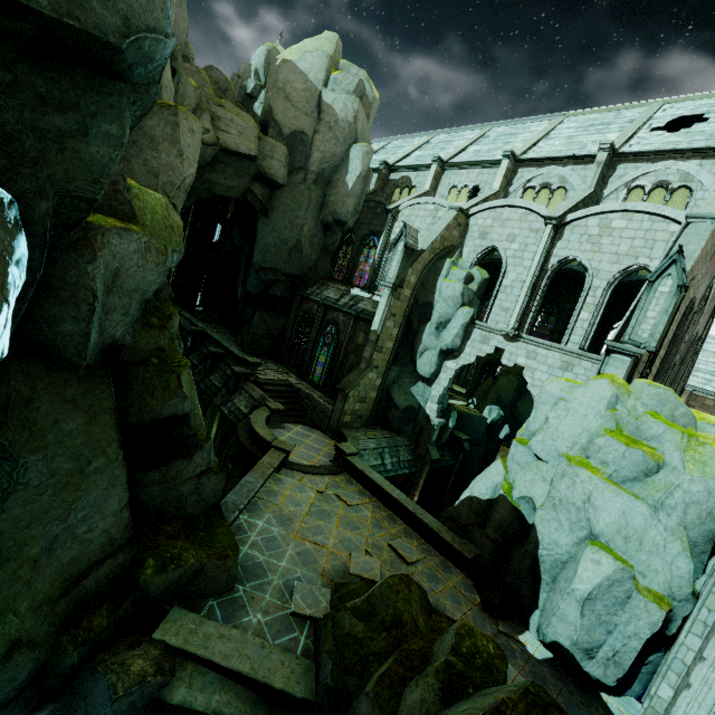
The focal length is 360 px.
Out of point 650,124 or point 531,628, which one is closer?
point 531,628

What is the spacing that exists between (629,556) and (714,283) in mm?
20140

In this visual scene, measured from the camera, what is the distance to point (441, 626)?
8.35 m

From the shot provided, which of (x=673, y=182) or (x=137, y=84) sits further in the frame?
(x=673, y=182)

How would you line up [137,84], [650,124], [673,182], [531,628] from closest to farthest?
[137,84] → [531,628] → [673,182] → [650,124]

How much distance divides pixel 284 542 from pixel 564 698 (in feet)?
28.4

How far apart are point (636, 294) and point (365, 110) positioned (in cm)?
2591

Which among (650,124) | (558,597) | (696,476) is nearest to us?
(696,476)

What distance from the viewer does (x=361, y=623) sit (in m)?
7.67

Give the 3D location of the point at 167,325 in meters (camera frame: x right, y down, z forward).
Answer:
(-5.52, -0.92, 10.35)

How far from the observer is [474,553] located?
43.4 ft

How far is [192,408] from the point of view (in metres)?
9.56

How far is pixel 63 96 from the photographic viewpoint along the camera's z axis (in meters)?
4.89

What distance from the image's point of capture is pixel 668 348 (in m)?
16.8

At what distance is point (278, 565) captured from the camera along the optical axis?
419 inches

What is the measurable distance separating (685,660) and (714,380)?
1480 inches

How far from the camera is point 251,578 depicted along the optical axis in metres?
9.90

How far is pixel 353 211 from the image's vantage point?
27.0 m

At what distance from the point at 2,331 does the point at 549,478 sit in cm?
1451

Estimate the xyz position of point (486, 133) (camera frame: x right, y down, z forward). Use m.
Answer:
(11.00, -19.10, 30.48)

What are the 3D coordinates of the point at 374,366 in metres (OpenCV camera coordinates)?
(1.05, 0.57, 21.61)

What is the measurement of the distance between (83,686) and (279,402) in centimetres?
1608

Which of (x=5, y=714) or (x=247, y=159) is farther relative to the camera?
(x=247, y=159)
